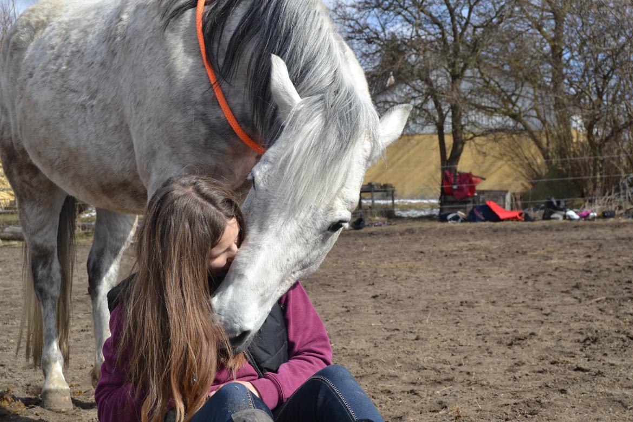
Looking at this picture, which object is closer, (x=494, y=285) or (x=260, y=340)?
(x=260, y=340)

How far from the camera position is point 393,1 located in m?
12.9

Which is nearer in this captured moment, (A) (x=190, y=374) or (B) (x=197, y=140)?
(A) (x=190, y=374)

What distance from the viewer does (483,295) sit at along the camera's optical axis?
16.0ft

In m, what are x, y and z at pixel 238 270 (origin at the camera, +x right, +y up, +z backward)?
(-0.22, -0.17, -1.74)

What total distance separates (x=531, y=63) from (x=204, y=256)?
1229cm

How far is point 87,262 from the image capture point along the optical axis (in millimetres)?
3623

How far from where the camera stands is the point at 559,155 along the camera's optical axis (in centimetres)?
1259

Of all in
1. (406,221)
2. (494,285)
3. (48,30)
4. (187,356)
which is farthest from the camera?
(406,221)

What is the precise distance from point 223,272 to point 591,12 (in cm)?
1125

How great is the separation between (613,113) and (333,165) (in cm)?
1109

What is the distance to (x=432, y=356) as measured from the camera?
133 inches

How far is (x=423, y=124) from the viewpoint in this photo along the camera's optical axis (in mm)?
13500

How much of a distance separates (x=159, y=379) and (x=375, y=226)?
376 inches

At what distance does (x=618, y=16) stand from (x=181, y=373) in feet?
37.3

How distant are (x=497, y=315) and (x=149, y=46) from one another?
293 centimetres

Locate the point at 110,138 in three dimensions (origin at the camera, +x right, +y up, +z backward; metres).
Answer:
(-0.93, 0.33, -2.77)

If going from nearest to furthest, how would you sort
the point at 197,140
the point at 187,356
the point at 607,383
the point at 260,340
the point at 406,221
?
the point at 187,356
the point at 260,340
the point at 197,140
the point at 607,383
the point at 406,221

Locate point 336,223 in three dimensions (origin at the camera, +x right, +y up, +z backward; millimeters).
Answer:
(61, -38, -1898)

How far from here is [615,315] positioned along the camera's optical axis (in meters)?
4.02

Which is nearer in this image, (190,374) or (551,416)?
(190,374)

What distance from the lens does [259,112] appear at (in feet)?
7.48

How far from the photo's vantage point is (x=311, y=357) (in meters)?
1.86
